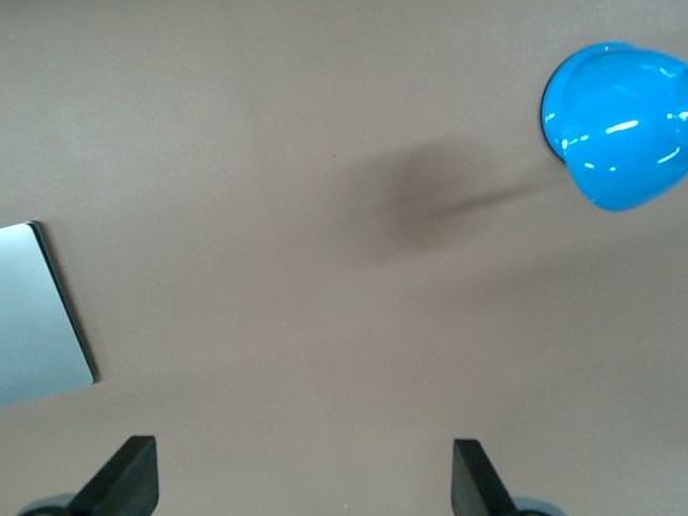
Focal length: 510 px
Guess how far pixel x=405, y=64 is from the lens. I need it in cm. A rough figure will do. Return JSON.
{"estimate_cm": 56}
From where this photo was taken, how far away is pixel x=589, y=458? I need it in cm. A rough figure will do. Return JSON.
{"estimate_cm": 67}
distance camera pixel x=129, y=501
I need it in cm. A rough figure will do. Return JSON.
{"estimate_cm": 13}
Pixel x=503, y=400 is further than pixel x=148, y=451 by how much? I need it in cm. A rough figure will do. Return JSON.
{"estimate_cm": 51}
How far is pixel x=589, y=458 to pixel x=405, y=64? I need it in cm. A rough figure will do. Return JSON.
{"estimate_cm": 57}
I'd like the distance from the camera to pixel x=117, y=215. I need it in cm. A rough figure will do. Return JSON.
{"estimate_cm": 59}
